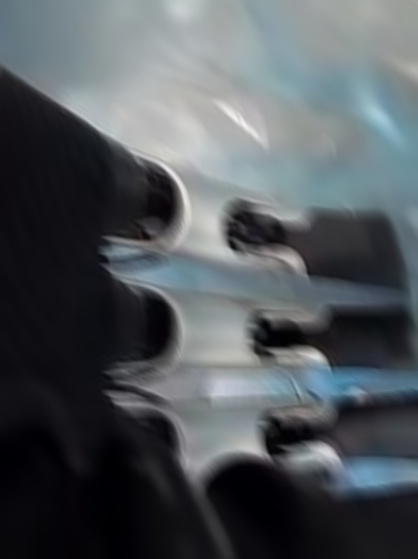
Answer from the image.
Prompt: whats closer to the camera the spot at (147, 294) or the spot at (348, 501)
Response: spot at (348, 501)

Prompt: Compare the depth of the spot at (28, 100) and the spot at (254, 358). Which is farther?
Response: spot at (254, 358)

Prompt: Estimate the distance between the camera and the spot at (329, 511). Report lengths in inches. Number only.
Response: 2.4

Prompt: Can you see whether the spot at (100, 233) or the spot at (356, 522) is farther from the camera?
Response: spot at (100, 233)

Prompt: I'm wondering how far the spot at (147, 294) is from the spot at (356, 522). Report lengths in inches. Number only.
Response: 2.7

